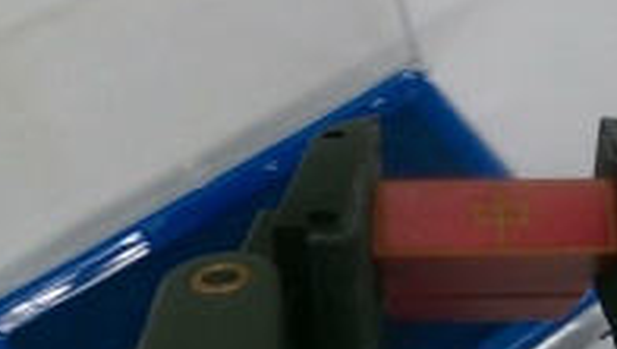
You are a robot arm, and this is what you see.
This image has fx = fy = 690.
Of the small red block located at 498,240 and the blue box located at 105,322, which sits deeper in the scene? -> The blue box
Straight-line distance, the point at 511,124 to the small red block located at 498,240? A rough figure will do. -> Roughly 11 cm
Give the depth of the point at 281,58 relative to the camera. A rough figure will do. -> Roughly 22 cm
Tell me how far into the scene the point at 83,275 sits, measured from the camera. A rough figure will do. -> Roughly 18 cm
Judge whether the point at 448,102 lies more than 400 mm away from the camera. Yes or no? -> No
